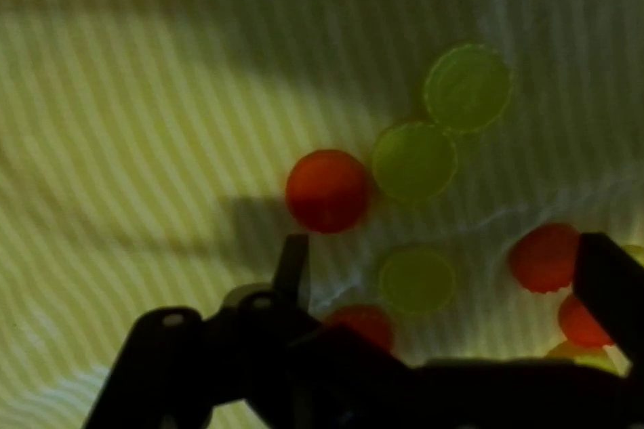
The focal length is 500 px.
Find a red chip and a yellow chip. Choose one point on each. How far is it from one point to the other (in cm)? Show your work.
Red chip: pixel (546, 257), depth ~ 20.1 cm
Yellow chip: pixel (418, 279), depth ~ 20.3 cm
Difference across the image ~ 5.2 cm
Depth difference = 20.3 - 20.1 = 0.2 cm
Distance = sqrt(difference across the image**2 + depth difference**2) = sqrt(5.2**2 + 0.2**2) = 5.2 cm
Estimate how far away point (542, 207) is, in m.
0.193
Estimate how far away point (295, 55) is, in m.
0.167
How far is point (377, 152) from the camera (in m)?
0.179
